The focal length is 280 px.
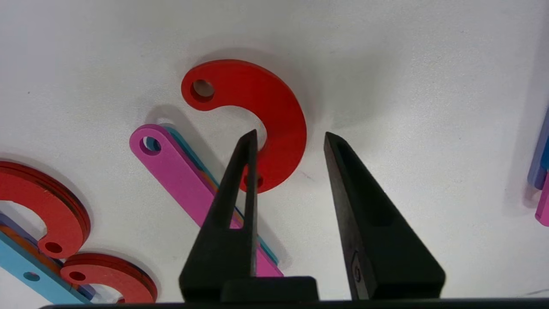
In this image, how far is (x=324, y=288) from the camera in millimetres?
195

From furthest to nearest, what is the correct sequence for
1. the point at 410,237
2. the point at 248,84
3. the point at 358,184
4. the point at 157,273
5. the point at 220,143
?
the point at 157,273 → the point at 220,143 → the point at 248,84 → the point at 358,184 → the point at 410,237

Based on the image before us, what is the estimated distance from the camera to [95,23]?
0.360ft

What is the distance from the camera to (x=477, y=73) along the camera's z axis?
0.384 ft

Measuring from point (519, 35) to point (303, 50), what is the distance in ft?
0.282

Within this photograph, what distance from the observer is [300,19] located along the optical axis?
0.108 m

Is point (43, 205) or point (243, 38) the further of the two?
point (43, 205)

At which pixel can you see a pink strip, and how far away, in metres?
(171, 165), 0.131 metres

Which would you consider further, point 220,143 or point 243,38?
point 220,143

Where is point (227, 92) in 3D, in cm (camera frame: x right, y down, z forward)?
(-1.8, -2.5, 11.7)

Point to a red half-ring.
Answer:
[266, 124]

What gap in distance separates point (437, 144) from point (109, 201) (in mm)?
179

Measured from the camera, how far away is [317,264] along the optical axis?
18.2cm

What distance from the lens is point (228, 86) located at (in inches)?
4.57

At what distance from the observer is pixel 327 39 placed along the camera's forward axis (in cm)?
11.1

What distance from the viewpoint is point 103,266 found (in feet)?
0.572

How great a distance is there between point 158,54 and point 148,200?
8.2 cm

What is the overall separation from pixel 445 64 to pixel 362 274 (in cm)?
9.5

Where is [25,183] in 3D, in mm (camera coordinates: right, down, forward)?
(-127, 16, 141)
